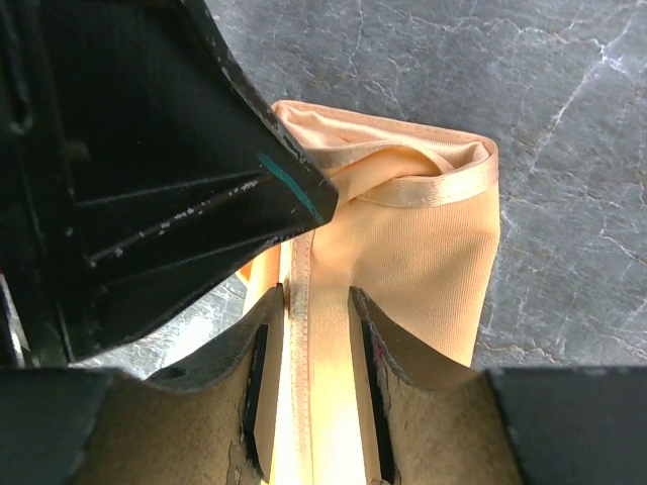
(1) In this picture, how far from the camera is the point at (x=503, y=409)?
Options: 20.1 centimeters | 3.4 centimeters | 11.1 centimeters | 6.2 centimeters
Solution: 3.4 centimeters
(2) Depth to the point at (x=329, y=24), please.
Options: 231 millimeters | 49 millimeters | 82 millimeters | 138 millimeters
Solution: 138 millimeters
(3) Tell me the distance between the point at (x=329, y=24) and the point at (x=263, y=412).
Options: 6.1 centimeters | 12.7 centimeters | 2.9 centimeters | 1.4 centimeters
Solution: 12.7 centimeters
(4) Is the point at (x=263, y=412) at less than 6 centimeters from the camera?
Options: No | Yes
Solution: No
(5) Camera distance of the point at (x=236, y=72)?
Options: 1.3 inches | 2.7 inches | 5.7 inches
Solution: 2.7 inches
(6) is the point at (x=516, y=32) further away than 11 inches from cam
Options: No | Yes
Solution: No
